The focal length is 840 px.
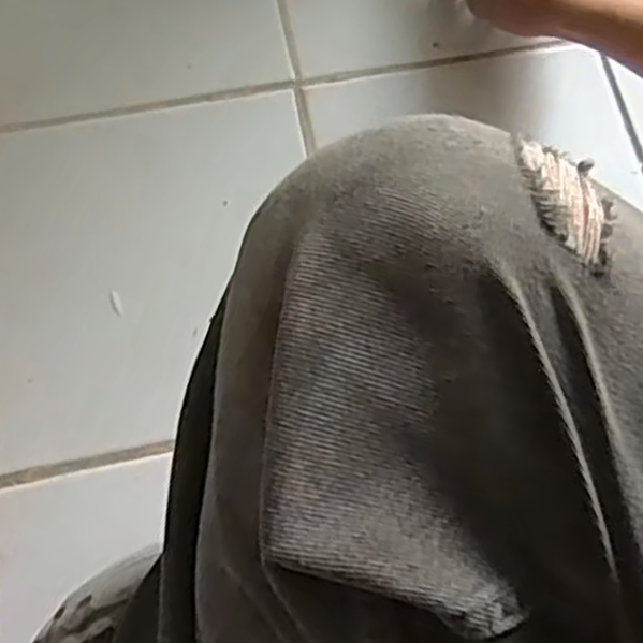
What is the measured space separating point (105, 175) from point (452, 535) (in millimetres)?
320

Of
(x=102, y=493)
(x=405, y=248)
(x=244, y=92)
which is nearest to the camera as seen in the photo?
(x=405, y=248)

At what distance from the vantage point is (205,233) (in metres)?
0.493

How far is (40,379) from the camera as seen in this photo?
47.2 centimetres

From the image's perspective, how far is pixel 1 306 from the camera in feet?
1.568

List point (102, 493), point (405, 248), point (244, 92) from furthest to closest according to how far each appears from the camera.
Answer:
1. point (244, 92)
2. point (102, 493)
3. point (405, 248)

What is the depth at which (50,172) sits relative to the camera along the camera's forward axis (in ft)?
1.595

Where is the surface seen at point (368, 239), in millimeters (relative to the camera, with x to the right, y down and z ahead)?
(14, -25, 245)

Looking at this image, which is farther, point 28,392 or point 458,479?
point 28,392

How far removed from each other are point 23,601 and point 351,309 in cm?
29.0

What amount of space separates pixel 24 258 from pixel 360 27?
0.252 metres

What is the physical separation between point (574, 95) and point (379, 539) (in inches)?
14.59

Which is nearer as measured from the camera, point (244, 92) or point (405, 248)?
point (405, 248)

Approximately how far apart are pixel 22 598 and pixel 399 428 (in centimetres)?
28.1

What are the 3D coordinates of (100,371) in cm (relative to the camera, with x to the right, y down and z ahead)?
(-12.1, 2.5, 47.4)

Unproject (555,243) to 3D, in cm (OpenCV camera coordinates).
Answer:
(7.0, -2.4, 25.0)

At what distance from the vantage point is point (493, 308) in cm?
24.5

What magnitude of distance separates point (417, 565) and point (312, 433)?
0.149 ft

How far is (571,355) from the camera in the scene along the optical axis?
0.250 meters

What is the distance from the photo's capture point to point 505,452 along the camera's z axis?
25.8cm

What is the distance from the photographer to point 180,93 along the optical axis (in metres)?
0.514

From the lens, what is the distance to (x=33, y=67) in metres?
0.500

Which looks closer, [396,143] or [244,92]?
[396,143]
